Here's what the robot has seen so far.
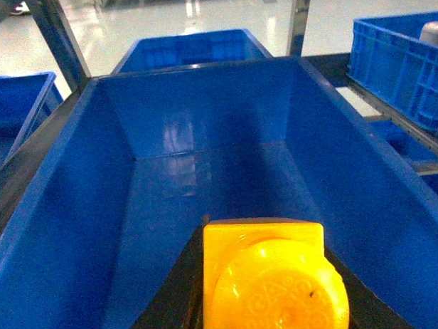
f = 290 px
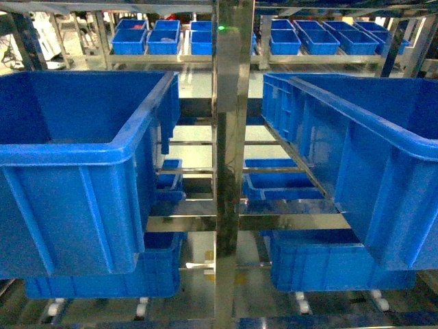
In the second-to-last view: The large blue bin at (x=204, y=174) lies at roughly 21 inches from the camera.
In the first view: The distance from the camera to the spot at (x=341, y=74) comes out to 37 inches.
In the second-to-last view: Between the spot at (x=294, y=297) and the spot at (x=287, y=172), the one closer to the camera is the spot at (x=294, y=297).
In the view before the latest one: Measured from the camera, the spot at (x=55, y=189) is 12 inches away.
